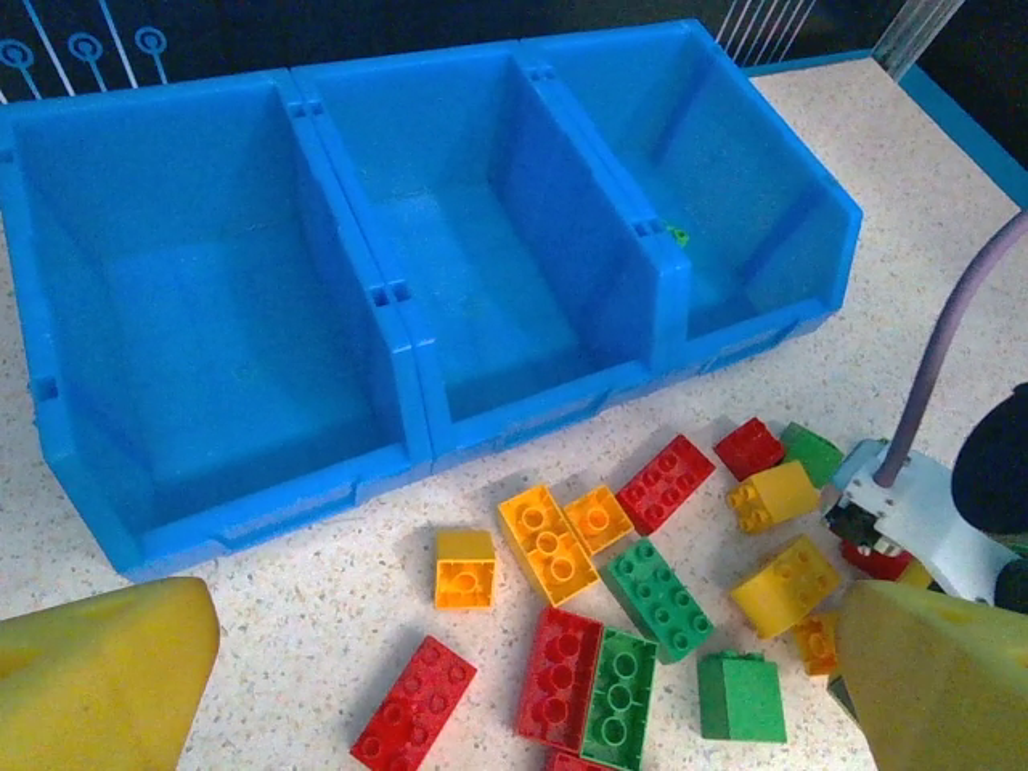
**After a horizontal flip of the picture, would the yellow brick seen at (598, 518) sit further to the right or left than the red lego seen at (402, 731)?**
Left

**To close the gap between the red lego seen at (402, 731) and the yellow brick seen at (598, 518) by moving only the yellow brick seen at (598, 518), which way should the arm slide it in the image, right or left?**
Left

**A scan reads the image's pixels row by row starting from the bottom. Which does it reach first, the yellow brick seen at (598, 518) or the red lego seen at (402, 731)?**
The red lego

